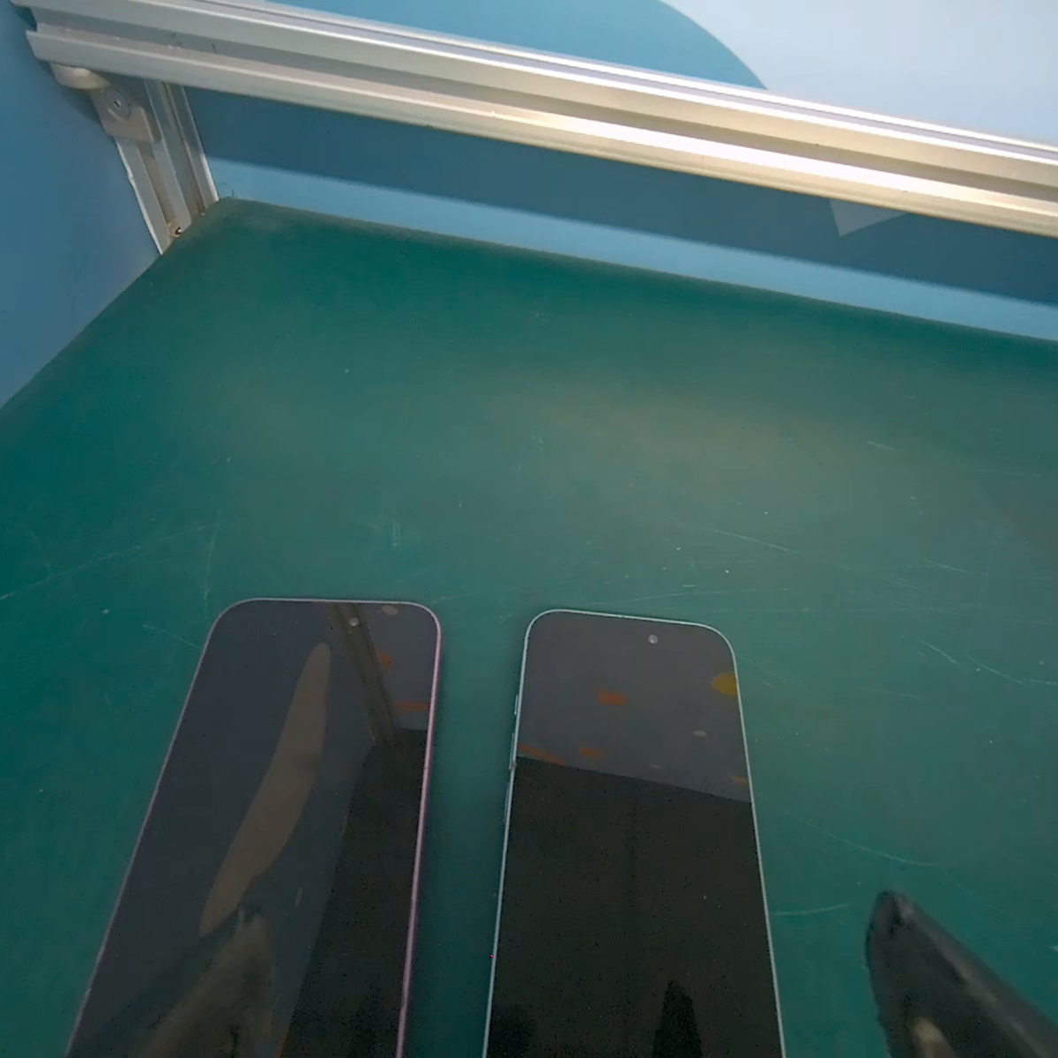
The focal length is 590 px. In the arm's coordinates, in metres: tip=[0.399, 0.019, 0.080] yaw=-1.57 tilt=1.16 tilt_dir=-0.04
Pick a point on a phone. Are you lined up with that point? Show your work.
Phone: pixel (635, 945)
Spot straight below the gripper: (533, 991)
Gap right in the image ~ 0.026 m
Gap up in the image ~ 0.010 m
Image right, in the arm's axes = (cos(yaw), sin(yaw)) = (cos(-1.57), sin(-1.57)) = (0.001, -1.000)
Image up, in the arm's axes = (-sin(yaw), cos(yaw)) = (1.000, 0.001)
Move = gap right * image right + gap up * image up = 0.026 * (0.001, -1.000) + 0.010 * (1.000, 0.001) = (0.010, -0.026) m
Goal = tip + move = (0.399, 0.019) + (0.010, -0.026) = (0.409, -0.007) m
Distance to move = sqrt(0.010**2 + (-0.026)**2) = 0.028 m
Lined up (within 0.02 m)? 0.028 >= 0.02, so no
